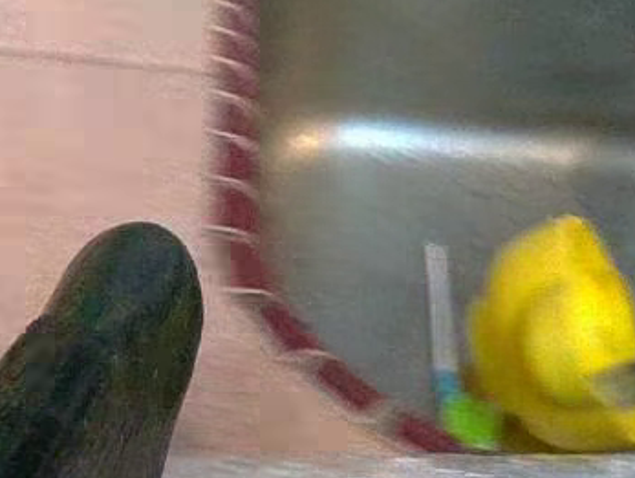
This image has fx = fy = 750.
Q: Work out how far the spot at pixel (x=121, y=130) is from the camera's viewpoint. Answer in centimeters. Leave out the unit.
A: 21.1
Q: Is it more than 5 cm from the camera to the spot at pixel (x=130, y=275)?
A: yes
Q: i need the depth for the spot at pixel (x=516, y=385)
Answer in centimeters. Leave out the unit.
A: 30.6
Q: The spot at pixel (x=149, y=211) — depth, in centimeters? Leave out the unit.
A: 19.0
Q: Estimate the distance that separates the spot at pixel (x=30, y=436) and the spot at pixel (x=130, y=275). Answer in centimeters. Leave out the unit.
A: 2.8
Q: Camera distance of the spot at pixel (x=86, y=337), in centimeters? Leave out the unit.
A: 7.6
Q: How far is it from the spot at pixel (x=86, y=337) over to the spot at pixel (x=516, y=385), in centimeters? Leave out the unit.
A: 25.9
